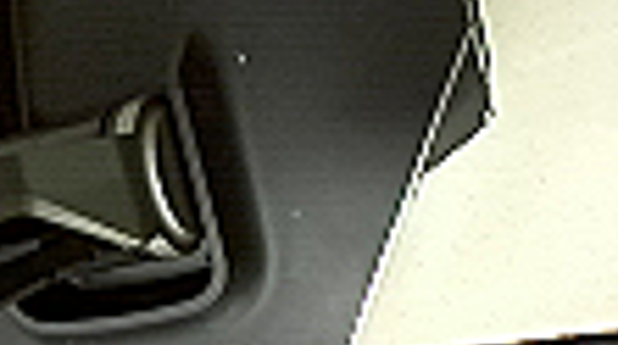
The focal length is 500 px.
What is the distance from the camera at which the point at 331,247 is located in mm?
398

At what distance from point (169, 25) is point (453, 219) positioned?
1.462 feet

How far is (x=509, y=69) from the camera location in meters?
0.656

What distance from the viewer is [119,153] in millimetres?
319

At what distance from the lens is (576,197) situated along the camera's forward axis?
66.4 centimetres

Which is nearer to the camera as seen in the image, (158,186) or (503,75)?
(158,186)

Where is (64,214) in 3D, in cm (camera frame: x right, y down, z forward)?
(-13.8, 2.4, 27.6)

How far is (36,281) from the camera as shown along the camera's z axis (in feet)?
0.852

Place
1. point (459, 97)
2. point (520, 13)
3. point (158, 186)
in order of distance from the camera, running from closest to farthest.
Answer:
point (158, 186) < point (459, 97) < point (520, 13)

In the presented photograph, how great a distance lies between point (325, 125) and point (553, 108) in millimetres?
397

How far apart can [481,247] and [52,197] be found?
564 millimetres

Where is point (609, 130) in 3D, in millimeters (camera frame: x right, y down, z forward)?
(375, -53, 650)

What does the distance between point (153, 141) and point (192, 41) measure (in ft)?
0.359

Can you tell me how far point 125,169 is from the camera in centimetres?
32.3

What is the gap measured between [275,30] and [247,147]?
0.097 metres

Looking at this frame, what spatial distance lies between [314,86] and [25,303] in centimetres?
32.0

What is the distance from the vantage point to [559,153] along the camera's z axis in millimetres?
662

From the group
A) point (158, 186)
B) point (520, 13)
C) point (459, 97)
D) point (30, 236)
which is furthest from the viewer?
point (520, 13)

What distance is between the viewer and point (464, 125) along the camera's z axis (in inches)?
17.47

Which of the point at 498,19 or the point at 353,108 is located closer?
the point at 353,108

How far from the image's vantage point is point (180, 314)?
15.59 inches

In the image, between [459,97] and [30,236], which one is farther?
[459,97]

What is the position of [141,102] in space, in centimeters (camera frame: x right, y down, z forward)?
(-12.1, -5.1, 35.8)
